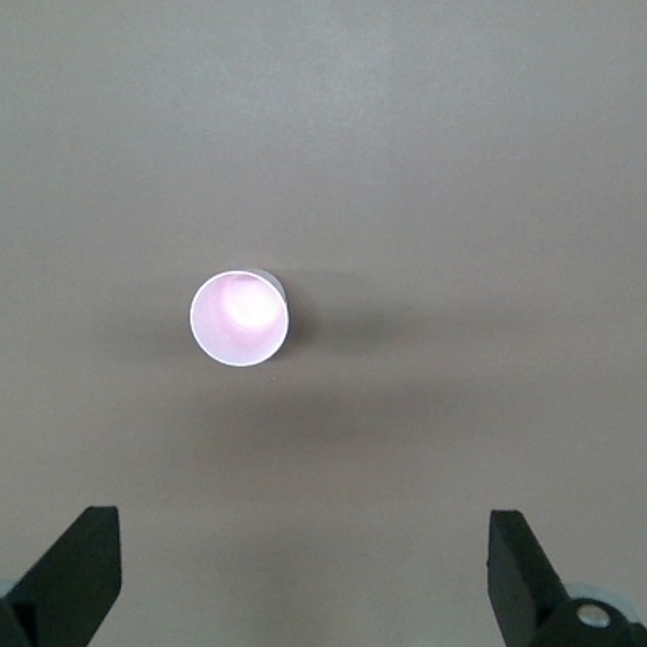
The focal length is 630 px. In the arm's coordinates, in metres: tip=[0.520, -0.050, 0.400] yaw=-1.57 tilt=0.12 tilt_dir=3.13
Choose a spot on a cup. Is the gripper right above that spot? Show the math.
Cup: at (237, 318)
Where the gripper would land: (335, 266)
Error right in the image ≈ -0.087 m
Error up in the image ≈ -0.043 m
Image right, in the arm's axes = (cos(yaw), sin(yaw)) = (cos(-1.57), sin(-1.57)) = (0.001, -1.000)
Image up, in the arm's axes = (-sin(yaw), cos(yaw)) = (1.000, 0.001)
Move = error right × image right + error up × image up = -0.087 × (0.001, -1.000) + (-0.043) × (1.000, 0.001) = (-0.043, 0.087) m
Goal = tip + move = (0.520, -0.050) + (-0.043, 0.087) = (0.477, 0.037) m
Distance to move = √((-0.043)² + 0.087²) = 0.097 m
Lined up (within 0.02 m)? 0.097 ≥ 0.02, so no
